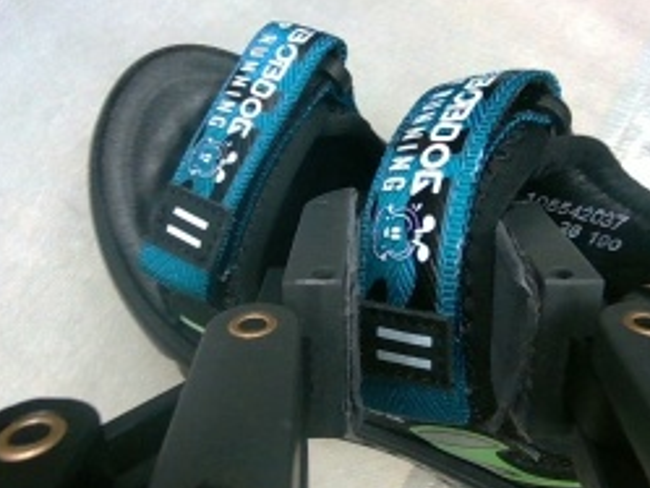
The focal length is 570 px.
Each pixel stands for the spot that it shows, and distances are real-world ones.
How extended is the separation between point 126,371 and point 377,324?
103 mm

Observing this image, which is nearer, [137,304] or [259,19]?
[137,304]

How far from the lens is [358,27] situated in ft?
0.653

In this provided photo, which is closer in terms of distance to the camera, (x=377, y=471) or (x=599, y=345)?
(x=599, y=345)

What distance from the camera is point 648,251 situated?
10.3 centimetres

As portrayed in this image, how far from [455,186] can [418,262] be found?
0.014 metres

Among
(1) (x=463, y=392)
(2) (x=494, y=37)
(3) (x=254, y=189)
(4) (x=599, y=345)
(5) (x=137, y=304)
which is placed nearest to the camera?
(4) (x=599, y=345)

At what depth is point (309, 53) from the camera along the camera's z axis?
12.6cm

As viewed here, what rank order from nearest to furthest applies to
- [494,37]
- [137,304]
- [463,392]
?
[463,392] < [137,304] < [494,37]

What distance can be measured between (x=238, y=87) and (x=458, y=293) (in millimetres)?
69

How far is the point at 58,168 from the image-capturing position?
0.612 ft

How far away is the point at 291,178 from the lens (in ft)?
0.425

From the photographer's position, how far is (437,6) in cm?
20.1

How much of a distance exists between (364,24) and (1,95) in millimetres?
121

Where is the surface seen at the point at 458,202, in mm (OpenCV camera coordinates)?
(22, -7, 92)

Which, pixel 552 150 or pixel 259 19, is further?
pixel 259 19

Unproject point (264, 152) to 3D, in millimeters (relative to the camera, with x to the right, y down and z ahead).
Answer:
(-12, -19, 120)

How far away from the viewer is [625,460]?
7.0 centimetres

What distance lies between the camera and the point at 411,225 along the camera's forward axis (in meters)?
0.095

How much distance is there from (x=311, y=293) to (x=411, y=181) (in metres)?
0.028

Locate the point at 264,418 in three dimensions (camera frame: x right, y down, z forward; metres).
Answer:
(-0.006, 0.019, 0.062)

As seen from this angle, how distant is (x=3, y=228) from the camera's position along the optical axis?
0.597 ft
